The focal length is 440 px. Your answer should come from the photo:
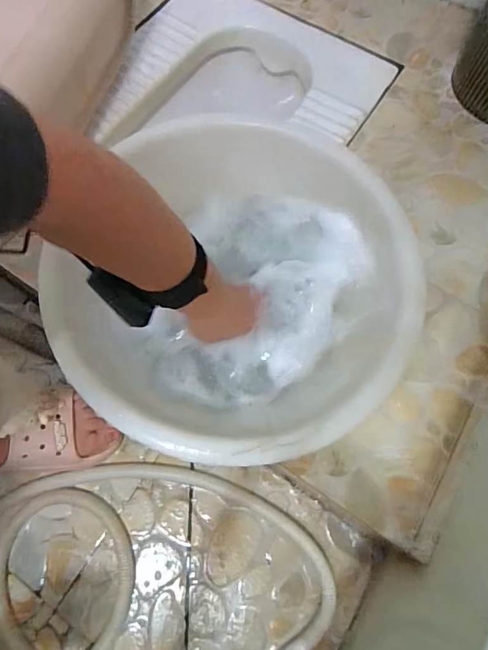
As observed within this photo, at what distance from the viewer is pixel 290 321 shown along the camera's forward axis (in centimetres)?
51.0

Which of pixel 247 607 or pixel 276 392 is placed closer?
pixel 276 392

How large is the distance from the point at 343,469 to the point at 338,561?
164 millimetres

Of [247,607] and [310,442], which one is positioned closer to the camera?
[310,442]

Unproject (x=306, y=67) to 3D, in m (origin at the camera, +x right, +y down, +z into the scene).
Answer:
(0.109, -0.469, 0.751)

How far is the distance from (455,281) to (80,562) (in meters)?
0.60

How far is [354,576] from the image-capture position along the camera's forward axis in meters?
0.58

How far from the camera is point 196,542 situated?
57.8 centimetres

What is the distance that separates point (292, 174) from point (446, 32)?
1.613 ft

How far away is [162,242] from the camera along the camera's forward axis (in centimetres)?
30.8

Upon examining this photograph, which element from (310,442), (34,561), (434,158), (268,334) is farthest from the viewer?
(434,158)

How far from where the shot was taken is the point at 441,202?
0.63m

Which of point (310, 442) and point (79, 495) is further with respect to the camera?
point (79, 495)

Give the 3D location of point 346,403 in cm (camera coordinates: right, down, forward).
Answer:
(8.7, 6.4, 39.4)

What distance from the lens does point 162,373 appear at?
480mm

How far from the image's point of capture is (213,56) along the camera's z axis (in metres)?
0.75

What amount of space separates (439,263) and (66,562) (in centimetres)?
61.2

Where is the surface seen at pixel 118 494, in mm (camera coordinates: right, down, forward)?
(-166, 214, 580)

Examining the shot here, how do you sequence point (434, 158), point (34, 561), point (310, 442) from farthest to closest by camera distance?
point (434, 158) > point (34, 561) > point (310, 442)

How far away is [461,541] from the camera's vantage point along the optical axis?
48.8cm

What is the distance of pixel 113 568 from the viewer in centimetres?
56.2

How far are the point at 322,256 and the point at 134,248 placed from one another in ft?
0.91

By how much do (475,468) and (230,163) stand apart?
441mm
